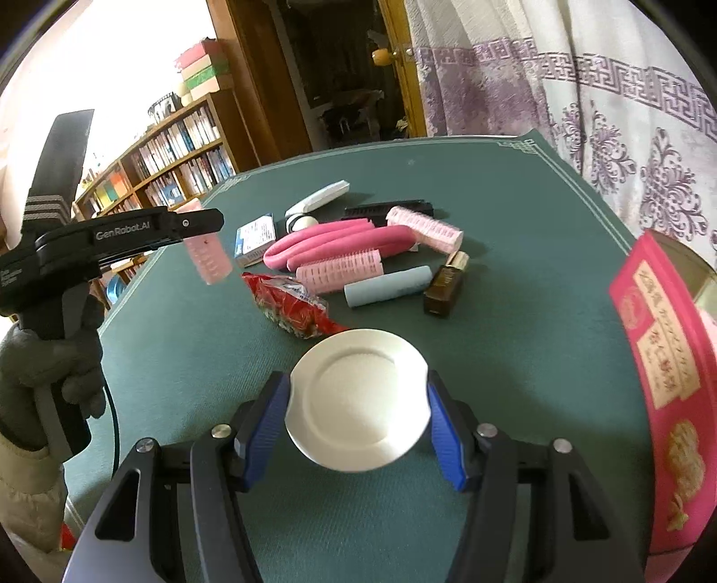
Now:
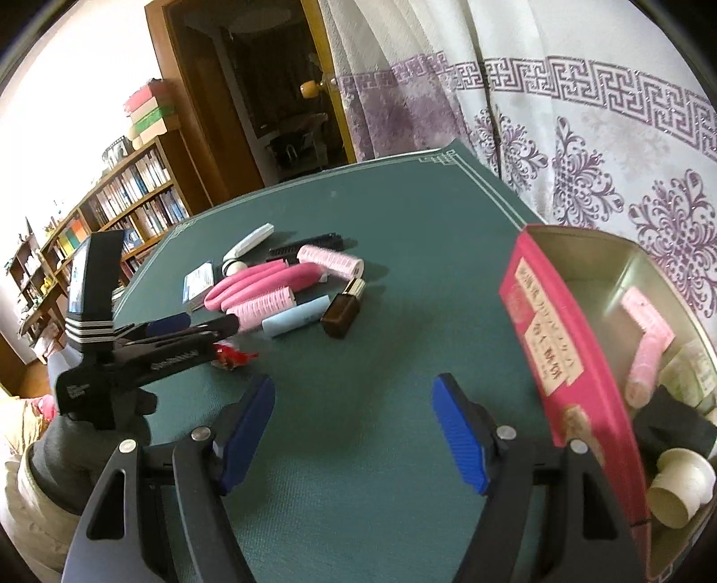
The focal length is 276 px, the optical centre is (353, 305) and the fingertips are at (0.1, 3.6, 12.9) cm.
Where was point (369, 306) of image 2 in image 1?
[471, 286]
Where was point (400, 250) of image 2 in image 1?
[494, 227]
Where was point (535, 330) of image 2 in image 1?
[651, 339]
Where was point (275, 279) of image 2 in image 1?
[360, 239]
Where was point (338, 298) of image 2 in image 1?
[442, 271]
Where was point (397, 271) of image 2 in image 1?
[496, 251]
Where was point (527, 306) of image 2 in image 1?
[645, 312]
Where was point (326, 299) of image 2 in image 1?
[426, 270]
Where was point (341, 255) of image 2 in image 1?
[440, 223]
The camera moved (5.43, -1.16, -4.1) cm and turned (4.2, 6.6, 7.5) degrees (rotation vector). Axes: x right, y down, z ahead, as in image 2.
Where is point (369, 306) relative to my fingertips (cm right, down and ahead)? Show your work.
In image 1: (471, 286)
Lens distortion: too large to triangulate
Depth by eye: about 25.9 cm
Right of the camera = (x - centre x) * depth / focal length = (369 - 353) * 25.9 / 276 = 1.5 cm
Down from the camera = (y - centre y) * depth / focal length = (306 - 305) * 25.9 / 276 = 0.1 cm
From the fingertips = (right, down, depth) - fingertips = (1.5, 0.1, 25.9) - (0.1, 3.6, 12.9) = (1.4, -3.5, 13.0) cm
Between the fingers? no
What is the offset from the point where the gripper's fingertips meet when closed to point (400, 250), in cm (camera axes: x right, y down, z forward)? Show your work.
In image 1: (494, 227)
Lens distortion: too large to triangulate
Depth by eye: about 31.0 cm
Right of the camera: about 5.4 cm
Down from the camera: about -6.4 cm
From the fingertips = (right, down, depth) - fingertips = (5.4, -6.4, 31.0) - (0.1, 3.6, 12.9) = (5.3, -10.0, 18.1) cm
Between the fingers? no
